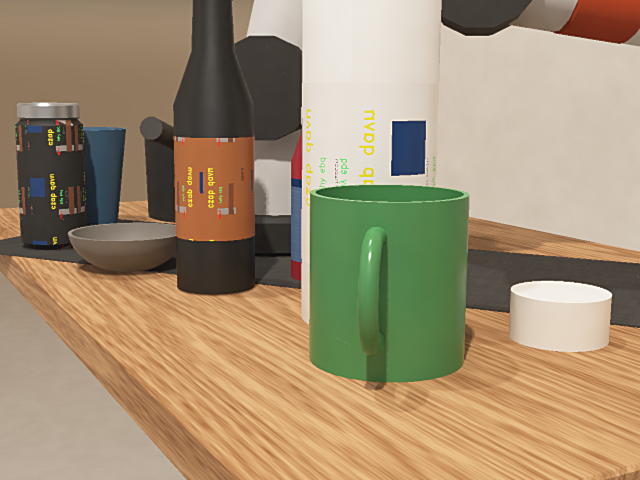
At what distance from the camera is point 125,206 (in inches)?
45.20

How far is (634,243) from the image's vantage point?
1.065 meters

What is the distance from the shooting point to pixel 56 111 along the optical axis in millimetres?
807

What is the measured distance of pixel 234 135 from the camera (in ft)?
2.094

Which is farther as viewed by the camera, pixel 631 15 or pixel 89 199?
pixel 89 199

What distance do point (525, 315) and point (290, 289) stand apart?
20.7 cm

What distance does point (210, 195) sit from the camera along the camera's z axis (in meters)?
0.640

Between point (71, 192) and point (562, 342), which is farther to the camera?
point (71, 192)

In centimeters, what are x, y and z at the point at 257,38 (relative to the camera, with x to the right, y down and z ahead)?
(-5.5, -17.8, 77.7)

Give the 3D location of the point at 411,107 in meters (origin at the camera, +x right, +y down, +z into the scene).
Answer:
(0.055, -0.080, 0.535)

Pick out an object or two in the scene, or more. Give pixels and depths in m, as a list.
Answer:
- cylinder [560,316]: 0.515 m
- mug [405,281]: 0.452 m

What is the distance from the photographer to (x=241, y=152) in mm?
644

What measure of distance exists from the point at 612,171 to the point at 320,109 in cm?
65.3

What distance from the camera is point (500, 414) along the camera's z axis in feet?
1.367

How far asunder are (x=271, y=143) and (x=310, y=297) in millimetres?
340

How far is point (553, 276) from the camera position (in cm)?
72.4

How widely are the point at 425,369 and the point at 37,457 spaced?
6.952 feet

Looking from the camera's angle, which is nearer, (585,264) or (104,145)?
(585,264)
